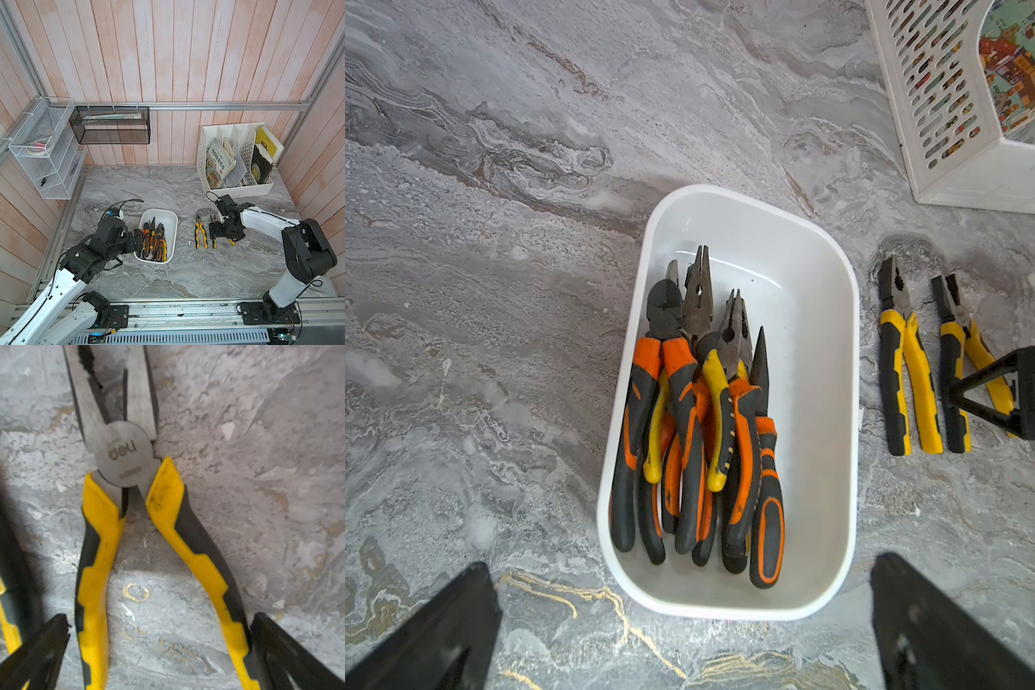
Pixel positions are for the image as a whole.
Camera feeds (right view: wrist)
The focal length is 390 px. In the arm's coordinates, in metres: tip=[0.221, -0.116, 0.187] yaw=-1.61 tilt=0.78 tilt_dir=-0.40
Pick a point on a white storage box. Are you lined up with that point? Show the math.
White storage box: pixel (828, 417)
Going straight down, the gripper lands at: (610, 512)
Offset right in the image: about 0.153 m
Offset up in the image: about 0.051 m
Image right, in the arm's axes = (cos(yaw), sin(yaw)) = (cos(-1.61), sin(-1.61)) = (-0.039, -0.999)
Image up, in the arm's axes = (-sin(yaw), cos(yaw)) = (0.999, -0.039)
Move = offset right * image right + offset up * image up = 0.153 * (-0.039, -0.999) + 0.051 * (0.999, -0.039) = (0.045, -0.155) m
New position = tip + move = (0.221, -0.116) + (0.045, -0.155) = (0.266, -0.271) m
Length of the move = sqrt(0.045^2 + (-0.155)^2) = 0.161 m
Lined up (within 0.02 m)? 0.161 >= 0.02, so no
